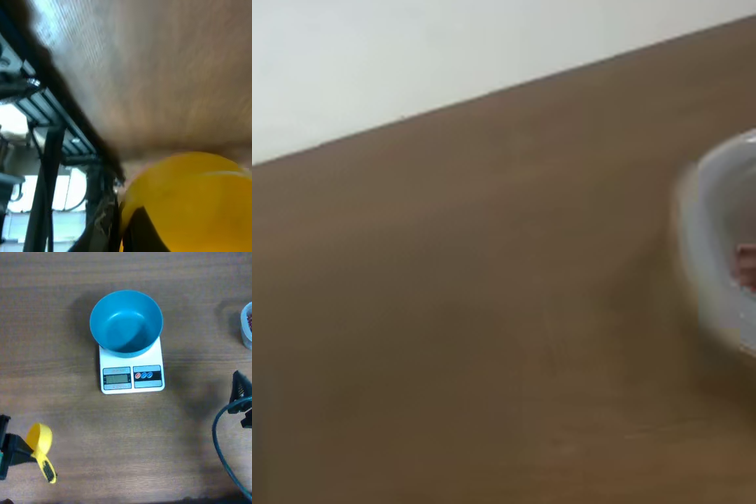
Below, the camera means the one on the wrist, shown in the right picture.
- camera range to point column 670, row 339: 0.349m
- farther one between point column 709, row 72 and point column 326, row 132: Point column 326, row 132
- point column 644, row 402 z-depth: 0.325m
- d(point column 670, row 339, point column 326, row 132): 0.376m
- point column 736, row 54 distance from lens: 0.546m
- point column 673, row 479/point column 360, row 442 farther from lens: Point column 360, row 442
